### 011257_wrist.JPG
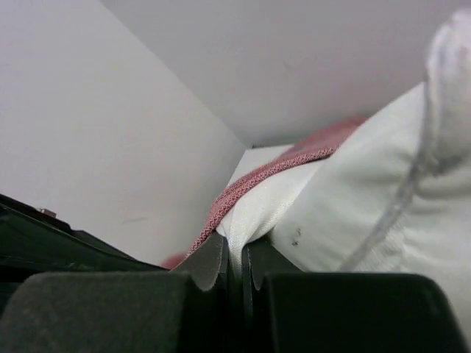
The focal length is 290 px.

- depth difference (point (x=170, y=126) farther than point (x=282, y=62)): 206 millimeters
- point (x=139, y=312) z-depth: 31 millimeters
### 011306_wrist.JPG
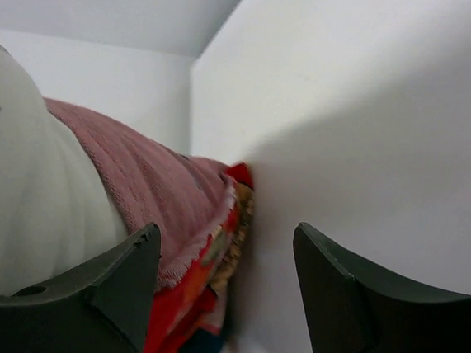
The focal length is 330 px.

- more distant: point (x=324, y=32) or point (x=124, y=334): point (x=324, y=32)
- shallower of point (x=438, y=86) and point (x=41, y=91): point (x=438, y=86)
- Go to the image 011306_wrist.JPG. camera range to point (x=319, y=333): 108 millimeters
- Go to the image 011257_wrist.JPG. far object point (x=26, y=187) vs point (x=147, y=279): point (x=26, y=187)
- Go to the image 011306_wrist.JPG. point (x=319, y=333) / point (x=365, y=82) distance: 210 millimeters
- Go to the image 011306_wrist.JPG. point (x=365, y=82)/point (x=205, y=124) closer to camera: point (x=365, y=82)
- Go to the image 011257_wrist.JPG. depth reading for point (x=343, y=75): 606 millimeters
